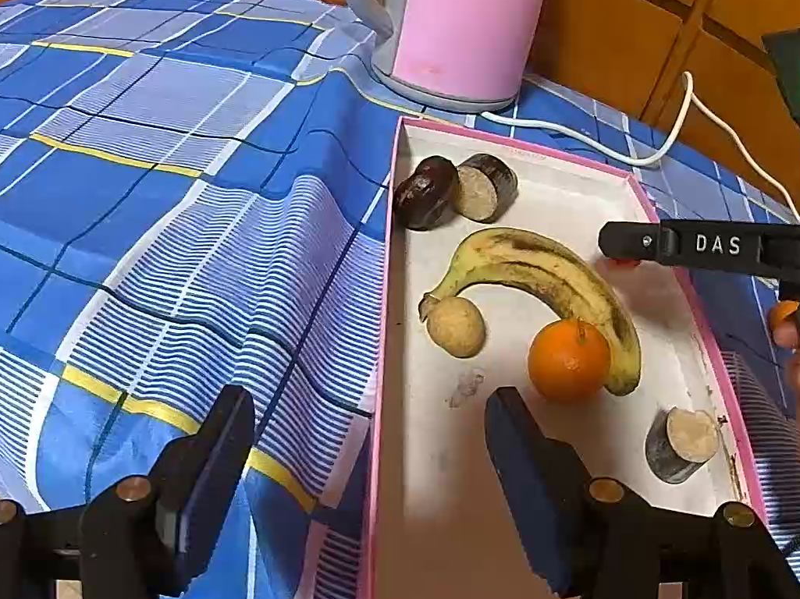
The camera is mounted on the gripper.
In a NumPy image array indexed as img[row, col] with row 0 at the top, is the row index of the small tan fruit at (456, 327) larger than that of the dark fruit at (424, 202)?
yes
In a top-to-bottom list of what's in the photo, would the small tan fruit at (456, 327) be placed after the dark fruit at (424, 202)?
yes
